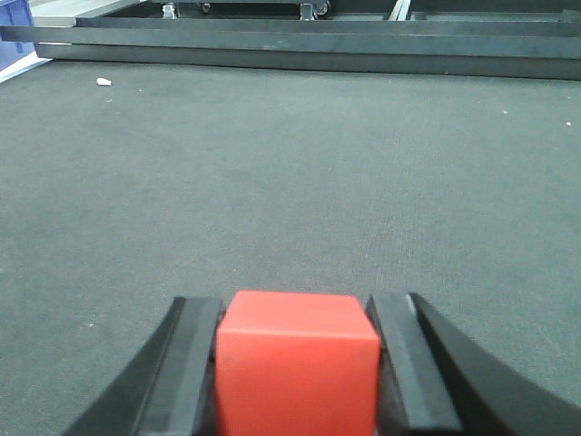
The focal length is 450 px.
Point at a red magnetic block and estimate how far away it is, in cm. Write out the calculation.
Pixel: (297, 354)
Opposite edges: (216, 363), (378, 363)
Apparent size = 378 - 216 = 162 px
True size: about 3.4 cm
Distance from the camera = focal length * true size / apparent size = 450 * 3.4 / 162 = 9.4 cm
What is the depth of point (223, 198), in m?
0.588
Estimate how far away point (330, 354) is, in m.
0.097
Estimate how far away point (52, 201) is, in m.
0.599
